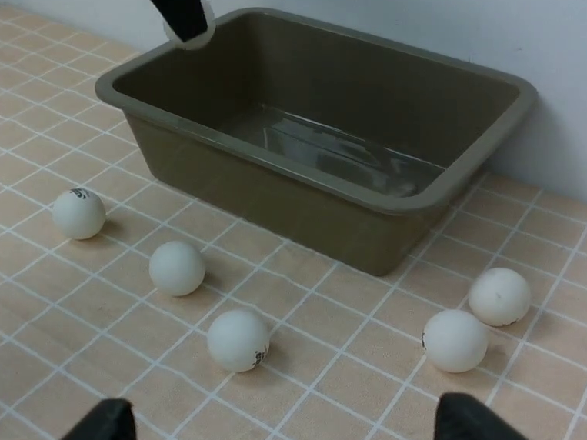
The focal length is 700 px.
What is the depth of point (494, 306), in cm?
46.0
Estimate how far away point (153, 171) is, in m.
0.610
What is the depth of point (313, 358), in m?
0.460
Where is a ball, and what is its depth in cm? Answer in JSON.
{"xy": [238, 331], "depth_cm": 43.2}
